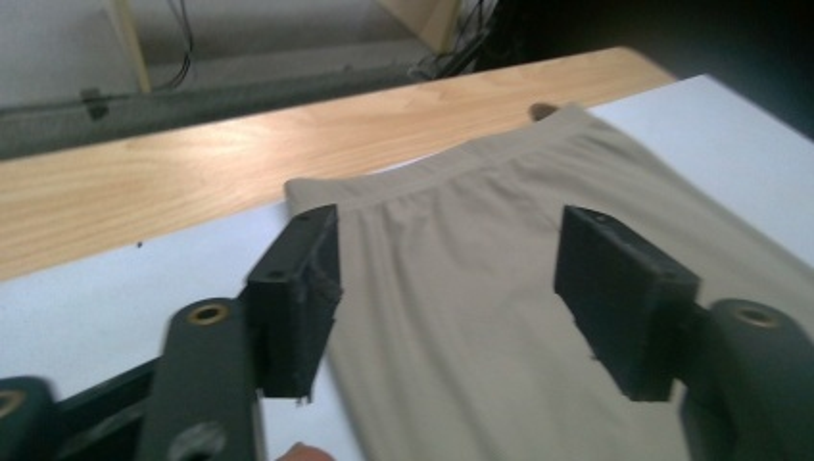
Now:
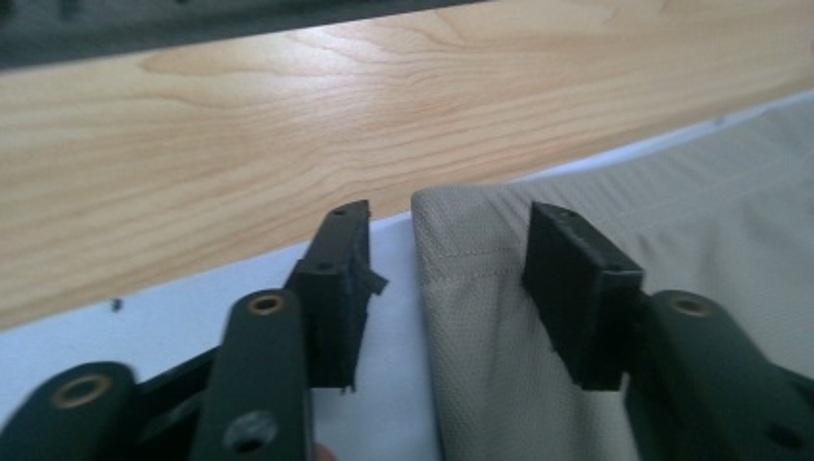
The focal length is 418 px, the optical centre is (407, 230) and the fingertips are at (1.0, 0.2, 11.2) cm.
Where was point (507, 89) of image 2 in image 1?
[345, 145]
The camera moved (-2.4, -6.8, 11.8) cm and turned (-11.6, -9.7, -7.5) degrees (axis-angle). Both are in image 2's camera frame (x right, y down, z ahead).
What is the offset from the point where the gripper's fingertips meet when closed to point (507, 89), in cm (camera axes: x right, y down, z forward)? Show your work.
Same point in image 1: (345, 145)
Lens distortion: small
Corrected for the turn = (345, 145) rotated by (11.6, 9.7, 7.5) degrees = (433, 50)
Disparity in x = 433 - 507 = -74 px
Pixels from centre = 433 - 407 = 26 px
Depth = (focal length · move right - pixels from centre · move ahead) / disparity = (418 · (-2.4) - 26 · 11.8) / (-74) = (-1003.2 - 306.8) / (-74) = -1310 / (-74) = 17.7 cm
Right of the camera = (x - centre x) · depth / focal length = (507 - 407) · 17.7 / 418 = 4.2 cm
Down from the camera = (y - centre y) · depth / focal length = (89 - 230) · 17.7 / 418 = -6.0 cm
From the fingertips = (right, down, depth) - fingertips = (4.2, -6.0, 17.7) - (1.0, 0.2, 11.2) = (3.2, -6.2, 6.5) cm
If I closed now, would that point be between the fingertips? no
